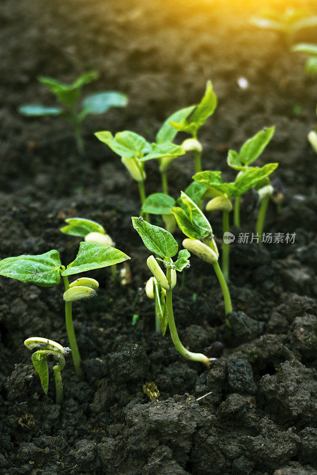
* **straight-line distance the green leaf at (94, 257) to the bent sprout stem at (72, 334):** 2.6 in
* **the bent sprout stem at (72, 334) span:** 2.9 in
* **longest side of the green sprout at (168, 277):** 3.9 in
